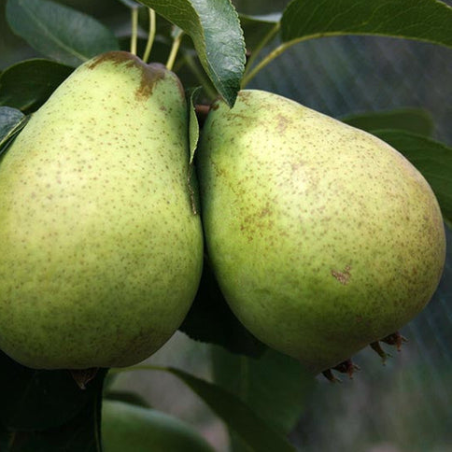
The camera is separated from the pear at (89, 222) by 337 mm.
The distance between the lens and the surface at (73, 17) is 467 mm.
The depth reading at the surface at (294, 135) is 370 mm.
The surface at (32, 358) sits 348 mm from the camera.
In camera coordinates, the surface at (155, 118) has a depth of 382 mm.
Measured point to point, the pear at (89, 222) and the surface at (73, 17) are 154 mm apart.
